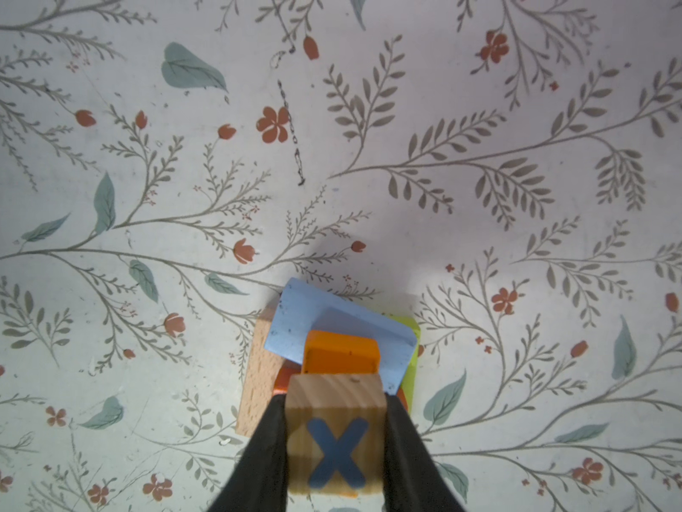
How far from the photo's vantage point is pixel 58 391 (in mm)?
158

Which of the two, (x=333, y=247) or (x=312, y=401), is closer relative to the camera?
(x=312, y=401)

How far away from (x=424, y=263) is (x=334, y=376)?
7.7cm

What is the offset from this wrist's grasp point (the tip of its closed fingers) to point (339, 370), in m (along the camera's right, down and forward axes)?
(0.002, -0.008, 0.013)

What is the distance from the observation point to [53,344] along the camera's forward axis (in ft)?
0.506

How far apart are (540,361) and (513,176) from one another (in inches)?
3.65

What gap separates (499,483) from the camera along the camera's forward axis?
0.543ft

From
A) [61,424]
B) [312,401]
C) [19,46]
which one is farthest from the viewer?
[61,424]

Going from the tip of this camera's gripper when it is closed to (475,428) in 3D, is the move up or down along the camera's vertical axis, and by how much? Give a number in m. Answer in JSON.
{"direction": "down", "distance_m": 0.040}

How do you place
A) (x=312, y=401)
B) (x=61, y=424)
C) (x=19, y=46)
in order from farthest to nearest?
(x=61, y=424) → (x=19, y=46) → (x=312, y=401)

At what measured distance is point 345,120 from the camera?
0.137 m

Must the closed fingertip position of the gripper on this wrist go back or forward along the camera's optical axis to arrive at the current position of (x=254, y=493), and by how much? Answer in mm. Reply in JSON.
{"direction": "back", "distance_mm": 36}

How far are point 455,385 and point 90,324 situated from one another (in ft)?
0.653

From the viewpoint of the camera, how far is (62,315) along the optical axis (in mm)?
152

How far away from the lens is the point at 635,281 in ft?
0.486

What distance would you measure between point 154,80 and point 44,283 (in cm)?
11.5

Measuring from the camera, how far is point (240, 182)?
0.462 feet

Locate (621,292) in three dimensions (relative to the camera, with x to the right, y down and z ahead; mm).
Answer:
(144, 17, 149)

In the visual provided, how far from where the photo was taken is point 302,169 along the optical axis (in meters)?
0.140

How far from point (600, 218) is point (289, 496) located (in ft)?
0.715

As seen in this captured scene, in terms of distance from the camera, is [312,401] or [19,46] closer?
[312,401]

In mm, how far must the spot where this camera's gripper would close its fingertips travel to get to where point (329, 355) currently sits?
19

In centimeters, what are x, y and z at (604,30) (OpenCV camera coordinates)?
(12.1, -9.7, 13.1)

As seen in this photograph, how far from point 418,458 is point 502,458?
0.135 meters

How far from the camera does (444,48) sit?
13.2cm

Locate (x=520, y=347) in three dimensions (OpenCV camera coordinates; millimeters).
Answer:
(95, 45, 154)

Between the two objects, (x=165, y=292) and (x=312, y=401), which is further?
(x=165, y=292)
